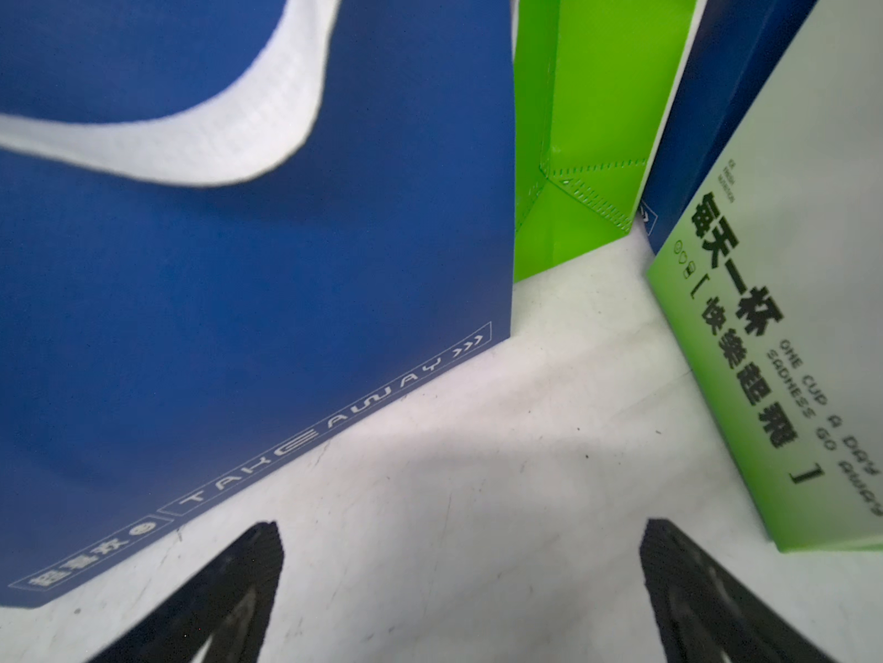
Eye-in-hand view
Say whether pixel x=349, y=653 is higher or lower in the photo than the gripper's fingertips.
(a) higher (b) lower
b

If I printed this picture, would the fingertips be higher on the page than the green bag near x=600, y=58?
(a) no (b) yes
a

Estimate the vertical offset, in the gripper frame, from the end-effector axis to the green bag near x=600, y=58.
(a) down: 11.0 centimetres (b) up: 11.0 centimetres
b

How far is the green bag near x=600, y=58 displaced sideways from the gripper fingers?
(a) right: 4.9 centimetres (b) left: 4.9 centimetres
a

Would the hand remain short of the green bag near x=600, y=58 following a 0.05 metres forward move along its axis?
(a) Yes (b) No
a

